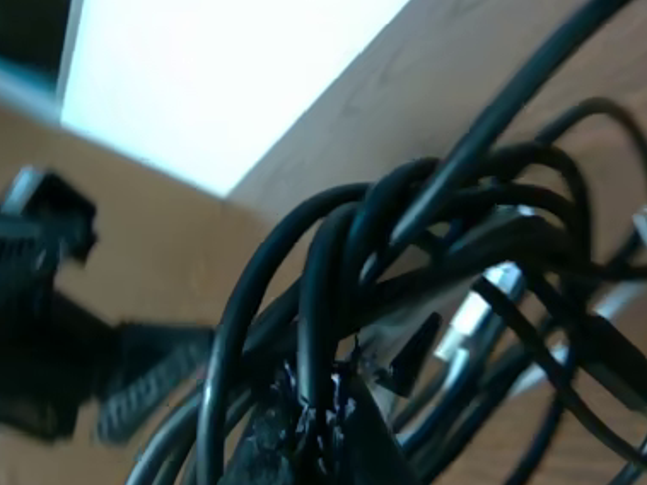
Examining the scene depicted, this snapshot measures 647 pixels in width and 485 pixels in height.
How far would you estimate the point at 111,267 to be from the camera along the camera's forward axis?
99.6 centimetres

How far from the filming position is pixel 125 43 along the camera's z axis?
2.613ft

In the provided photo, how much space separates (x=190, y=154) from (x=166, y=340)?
795 mm

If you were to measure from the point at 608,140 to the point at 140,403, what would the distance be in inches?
10.50

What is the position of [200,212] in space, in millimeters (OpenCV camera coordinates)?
(-248, -61, 1109)

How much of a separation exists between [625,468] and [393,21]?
0.55 m

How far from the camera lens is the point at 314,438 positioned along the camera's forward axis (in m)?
0.08

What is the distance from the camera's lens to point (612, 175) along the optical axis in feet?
0.90

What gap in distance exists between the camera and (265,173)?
2.904ft

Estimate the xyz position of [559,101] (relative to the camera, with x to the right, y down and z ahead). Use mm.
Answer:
(139, -83, 328)

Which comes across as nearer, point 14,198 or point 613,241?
point 613,241

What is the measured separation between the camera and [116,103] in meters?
0.94

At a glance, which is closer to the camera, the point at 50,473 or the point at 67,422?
the point at 67,422

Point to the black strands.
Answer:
(444,239)

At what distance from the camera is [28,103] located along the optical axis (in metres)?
0.99

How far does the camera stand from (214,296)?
869 mm

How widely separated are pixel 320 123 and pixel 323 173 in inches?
4.71

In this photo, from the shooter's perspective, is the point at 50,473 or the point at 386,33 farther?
the point at 50,473
